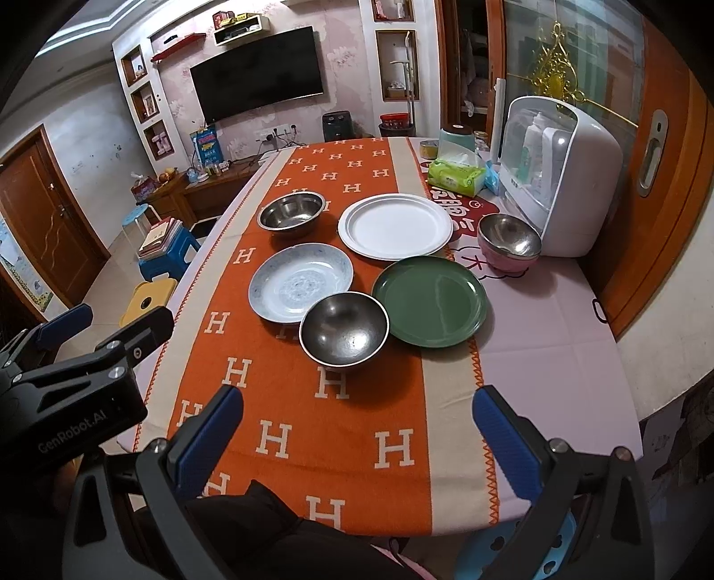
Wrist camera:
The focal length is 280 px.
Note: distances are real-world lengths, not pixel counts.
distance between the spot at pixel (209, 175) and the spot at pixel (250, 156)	41.7 cm
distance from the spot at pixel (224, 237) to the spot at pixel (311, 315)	40.4 cm
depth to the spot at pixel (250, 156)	210.6 cm
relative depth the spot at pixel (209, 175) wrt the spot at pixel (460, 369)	164.4 cm
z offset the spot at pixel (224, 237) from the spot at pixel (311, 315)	24.3 cm
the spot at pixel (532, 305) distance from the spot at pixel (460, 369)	17.9 cm
